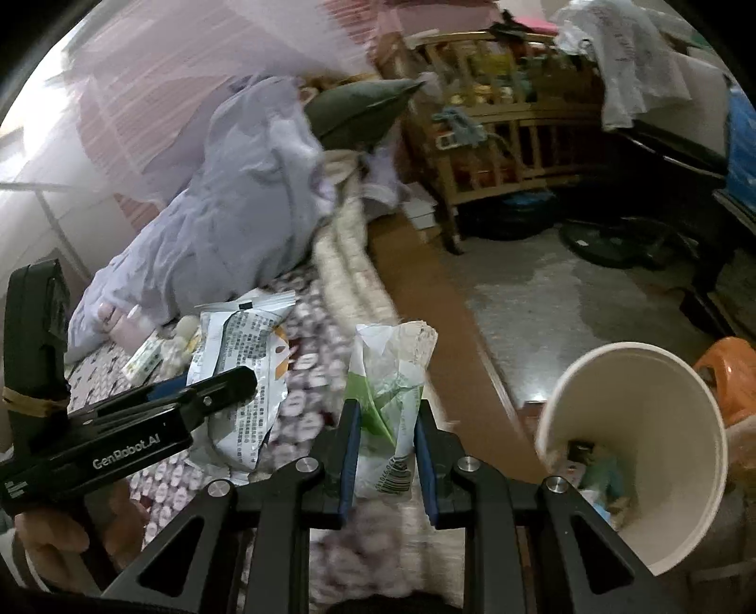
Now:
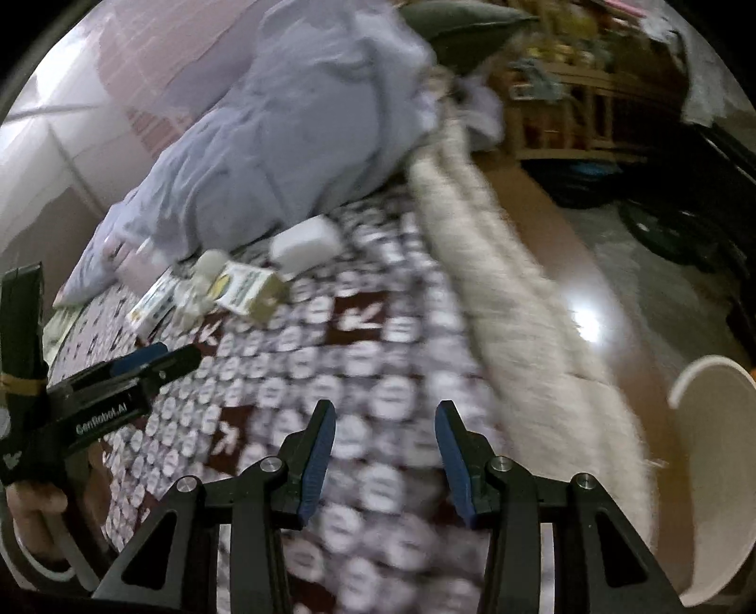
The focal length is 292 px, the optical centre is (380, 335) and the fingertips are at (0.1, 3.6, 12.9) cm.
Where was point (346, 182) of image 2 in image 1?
[275, 261]
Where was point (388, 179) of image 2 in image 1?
[305, 255]
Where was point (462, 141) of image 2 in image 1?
[353, 217]
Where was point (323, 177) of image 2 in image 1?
[259, 259]
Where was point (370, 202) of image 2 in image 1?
[296, 272]
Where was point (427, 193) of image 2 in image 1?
[321, 265]
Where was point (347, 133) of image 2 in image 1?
[270, 225]
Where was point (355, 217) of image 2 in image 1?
[285, 285]
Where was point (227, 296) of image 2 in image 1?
[200, 350]
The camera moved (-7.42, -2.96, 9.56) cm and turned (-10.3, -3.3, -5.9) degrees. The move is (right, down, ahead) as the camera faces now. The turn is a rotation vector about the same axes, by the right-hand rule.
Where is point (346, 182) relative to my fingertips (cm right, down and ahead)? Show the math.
Same point in image 1: (275, 261)
Lens distortion: too large to triangulate
Depth ≈ 25.8 cm
Right of the camera ≈ -3.4 cm
Down from the camera ≈ -15.1 cm
Offset = (right, down, depth) - fingertips = (-3.4, -15.1, 25.8) - (0.1, 3.6, 12.9) = (-3.5, -18.7, 12.9) cm
Would closing now pinch that exact spot? no
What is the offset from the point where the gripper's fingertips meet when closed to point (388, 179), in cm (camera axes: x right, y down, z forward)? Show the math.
Same point in image 1: (305, 255)
Lens distortion: too large to triangulate
Depth ≈ 27.0 cm
Right of the camera ≈ 0.9 cm
Down from the camera ≈ -16.0 cm
Offset = (right, down, depth) - fingertips = (0.9, -16.0, 27.0) - (0.1, 3.6, 12.9) = (0.8, -19.6, 14.1) cm
Would closing now pinch that exact spot? no
